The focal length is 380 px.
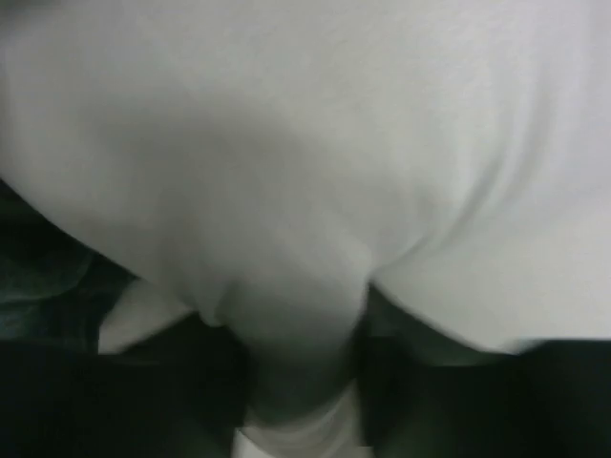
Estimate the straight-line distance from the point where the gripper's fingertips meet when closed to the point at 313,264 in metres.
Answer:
0.046

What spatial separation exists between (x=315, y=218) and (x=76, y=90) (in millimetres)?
76

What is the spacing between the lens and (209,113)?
0.344ft

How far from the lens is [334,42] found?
0.109m

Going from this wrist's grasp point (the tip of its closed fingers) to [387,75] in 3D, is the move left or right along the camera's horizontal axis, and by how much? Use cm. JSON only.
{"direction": "right", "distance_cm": 2.9}

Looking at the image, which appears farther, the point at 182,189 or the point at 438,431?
the point at 182,189

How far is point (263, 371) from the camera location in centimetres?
10.6

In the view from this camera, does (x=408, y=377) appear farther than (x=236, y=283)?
No

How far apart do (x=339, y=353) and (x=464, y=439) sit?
0.058 m

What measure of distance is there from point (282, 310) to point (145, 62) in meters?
0.078

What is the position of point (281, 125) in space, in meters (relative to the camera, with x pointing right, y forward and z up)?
(-0.007, 0.108, 0.033)

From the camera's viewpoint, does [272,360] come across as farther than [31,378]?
Yes

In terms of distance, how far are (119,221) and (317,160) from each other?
0.204ft

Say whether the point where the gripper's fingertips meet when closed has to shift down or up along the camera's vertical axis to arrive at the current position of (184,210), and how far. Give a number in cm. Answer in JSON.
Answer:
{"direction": "up", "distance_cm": 2.7}

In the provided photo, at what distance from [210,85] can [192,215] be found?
3.7 centimetres

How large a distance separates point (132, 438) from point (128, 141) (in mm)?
87

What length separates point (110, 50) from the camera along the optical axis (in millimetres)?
99

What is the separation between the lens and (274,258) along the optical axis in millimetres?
103

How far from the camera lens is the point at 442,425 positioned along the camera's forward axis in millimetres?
55

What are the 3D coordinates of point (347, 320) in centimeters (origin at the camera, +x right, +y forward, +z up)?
(1.2, 10.7, -2.4)

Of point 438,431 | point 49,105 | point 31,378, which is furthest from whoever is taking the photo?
point 49,105

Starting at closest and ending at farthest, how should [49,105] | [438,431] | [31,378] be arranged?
1. [31,378]
2. [438,431]
3. [49,105]

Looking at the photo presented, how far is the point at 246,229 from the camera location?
105 millimetres

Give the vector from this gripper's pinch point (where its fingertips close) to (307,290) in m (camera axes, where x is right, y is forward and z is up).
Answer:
(0.004, -0.045, 0.004)

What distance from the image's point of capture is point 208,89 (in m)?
0.104

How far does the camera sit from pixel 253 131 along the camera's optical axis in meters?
0.107

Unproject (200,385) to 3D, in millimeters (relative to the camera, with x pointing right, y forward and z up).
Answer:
(-17, 61, -24)
